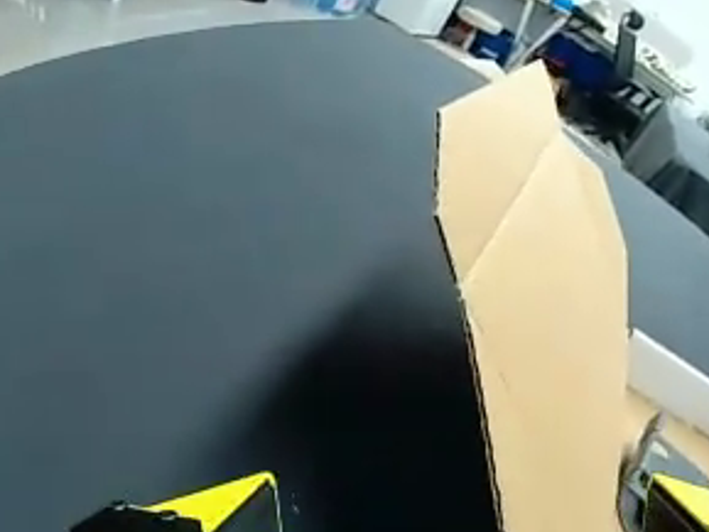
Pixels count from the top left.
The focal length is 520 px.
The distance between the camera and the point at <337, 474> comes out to 20.1 cm.
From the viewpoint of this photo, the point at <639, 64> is 361.5 cm away.
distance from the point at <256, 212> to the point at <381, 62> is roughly 37.9 cm
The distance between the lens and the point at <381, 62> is 60.6 cm.
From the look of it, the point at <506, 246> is 14.5 cm from the camera.
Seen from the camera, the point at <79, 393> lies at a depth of 18.6 cm.
